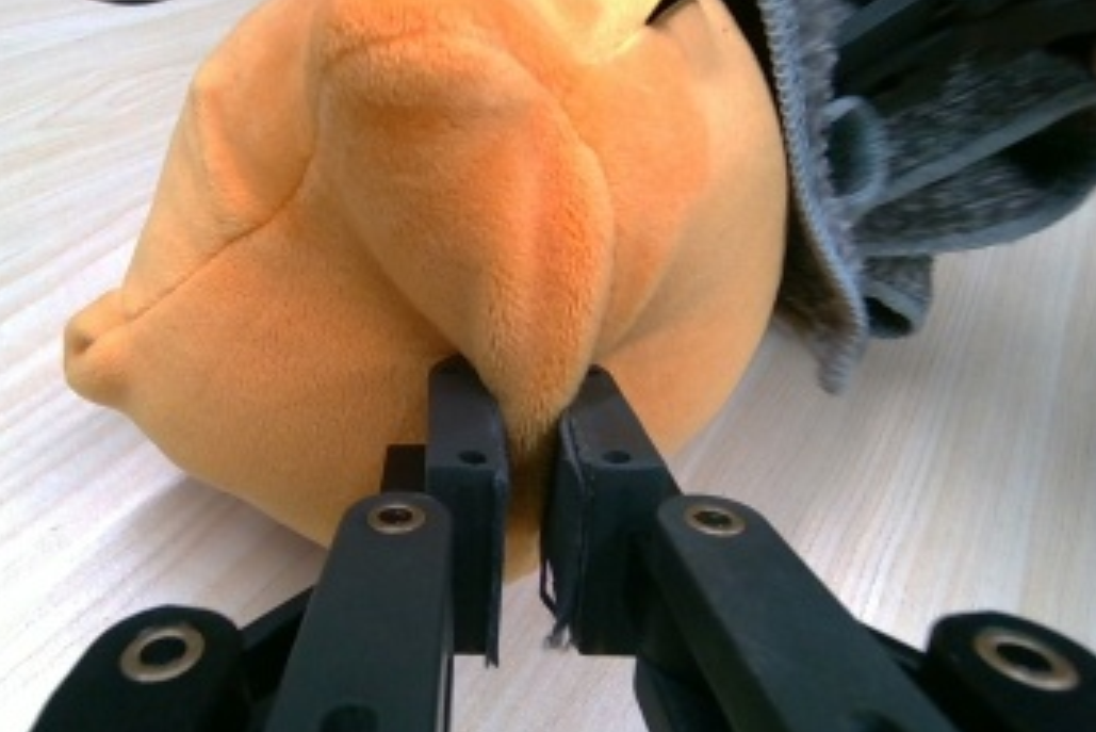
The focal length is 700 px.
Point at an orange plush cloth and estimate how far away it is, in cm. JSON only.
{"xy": [474, 177], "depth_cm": 8.3}
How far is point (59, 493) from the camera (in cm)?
15.6
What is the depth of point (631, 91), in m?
0.089
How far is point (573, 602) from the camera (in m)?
0.082
